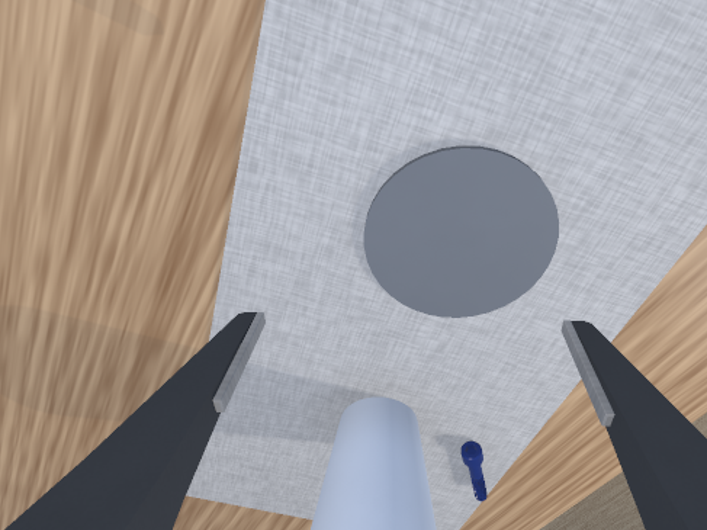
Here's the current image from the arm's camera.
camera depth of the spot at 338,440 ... 29 cm
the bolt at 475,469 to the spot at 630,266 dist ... 19 cm
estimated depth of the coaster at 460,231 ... 22 cm
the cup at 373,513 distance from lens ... 23 cm
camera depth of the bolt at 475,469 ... 32 cm
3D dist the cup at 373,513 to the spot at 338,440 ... 6 cm
